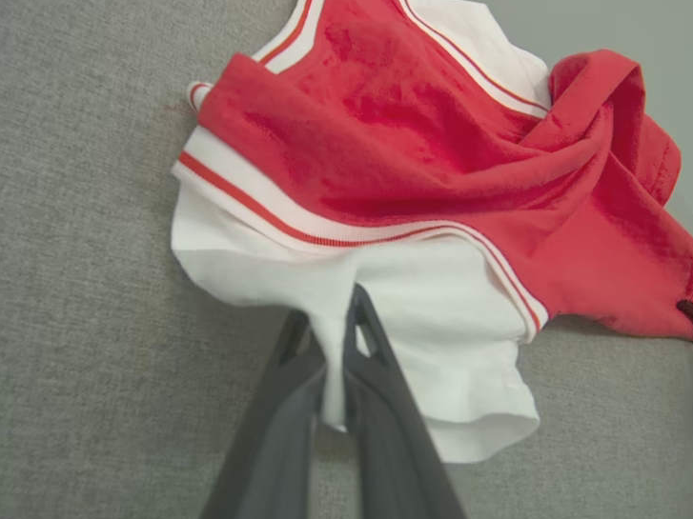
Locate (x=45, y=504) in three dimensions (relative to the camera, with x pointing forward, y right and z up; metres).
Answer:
(0.104, -0.073, -0.059)

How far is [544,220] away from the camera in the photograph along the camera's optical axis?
9.77 inches

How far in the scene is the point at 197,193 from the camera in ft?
0.492

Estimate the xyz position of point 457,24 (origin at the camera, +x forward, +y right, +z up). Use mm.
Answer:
(331, 77, 164)

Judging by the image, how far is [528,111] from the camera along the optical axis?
1.040ft

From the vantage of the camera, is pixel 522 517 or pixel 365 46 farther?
pixel 365 46

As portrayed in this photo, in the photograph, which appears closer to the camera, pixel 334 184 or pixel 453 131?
pixel 334 184

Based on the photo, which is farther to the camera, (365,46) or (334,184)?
(365,46)

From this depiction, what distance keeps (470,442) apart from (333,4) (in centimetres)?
22.6

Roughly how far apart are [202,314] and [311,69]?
0.133 meters

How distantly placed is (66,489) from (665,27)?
1055 mm

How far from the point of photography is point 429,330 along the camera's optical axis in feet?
0.493

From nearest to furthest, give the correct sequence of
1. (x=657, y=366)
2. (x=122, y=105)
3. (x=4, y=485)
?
(x=4, y=485), (x=122, y=105), (x=657, y=366)

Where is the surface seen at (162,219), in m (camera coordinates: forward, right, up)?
(0.147, -0.059, 0.013)

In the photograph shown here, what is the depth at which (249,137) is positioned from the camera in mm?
153

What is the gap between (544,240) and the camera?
0.259 meters

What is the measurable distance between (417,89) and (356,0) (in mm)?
73

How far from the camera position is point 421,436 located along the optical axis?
70 mm

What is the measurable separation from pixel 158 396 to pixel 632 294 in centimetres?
28.6

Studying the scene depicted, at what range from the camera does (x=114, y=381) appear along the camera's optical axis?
122 mm

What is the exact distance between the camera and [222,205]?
0.490 ft

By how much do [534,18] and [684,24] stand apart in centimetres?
26.6

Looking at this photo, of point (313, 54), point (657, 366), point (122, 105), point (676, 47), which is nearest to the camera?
point (122, 105)
